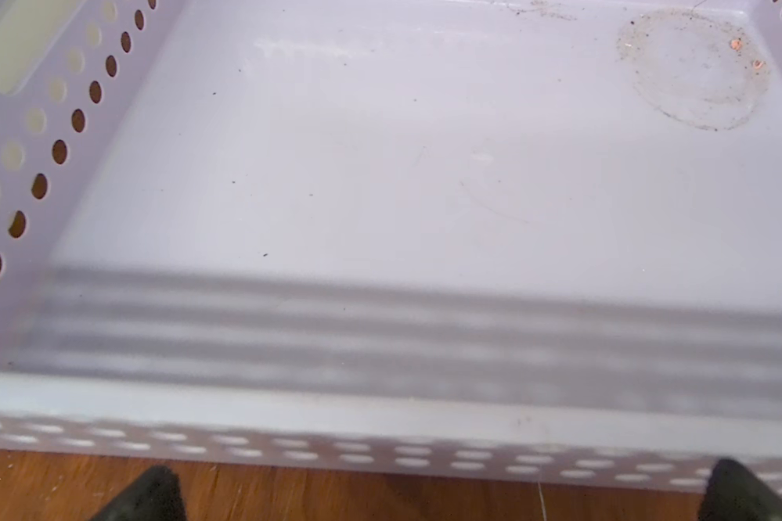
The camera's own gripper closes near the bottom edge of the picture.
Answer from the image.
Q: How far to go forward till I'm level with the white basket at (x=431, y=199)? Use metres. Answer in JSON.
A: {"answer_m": 0.122}
